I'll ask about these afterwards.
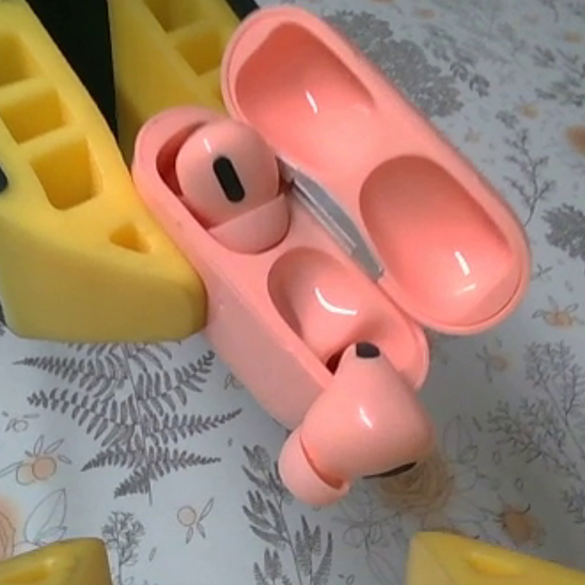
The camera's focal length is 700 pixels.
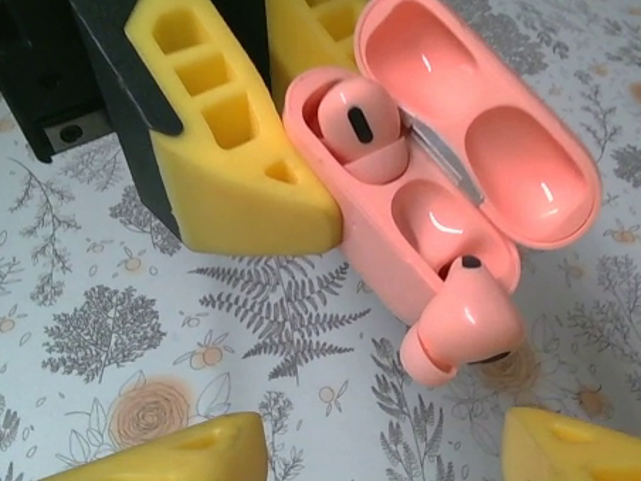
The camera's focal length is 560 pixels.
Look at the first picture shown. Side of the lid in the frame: right.
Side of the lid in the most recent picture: right.
